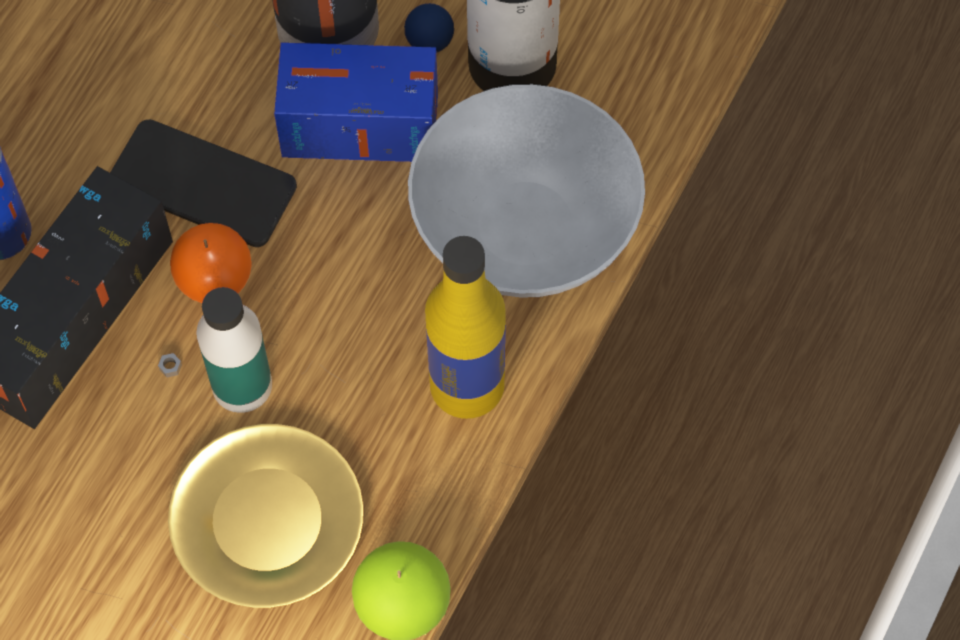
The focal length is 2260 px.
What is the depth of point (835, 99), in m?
2.687
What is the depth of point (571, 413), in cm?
251.8
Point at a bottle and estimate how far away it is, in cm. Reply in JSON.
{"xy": [233, 352], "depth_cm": 170.0}
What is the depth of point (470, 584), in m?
2.434
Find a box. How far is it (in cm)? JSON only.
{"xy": [75, 289], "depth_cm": 176.4}
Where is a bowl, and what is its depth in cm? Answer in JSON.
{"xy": [529, 187], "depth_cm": 187.8}
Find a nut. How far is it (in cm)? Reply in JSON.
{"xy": [169, 359], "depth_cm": 181.3}
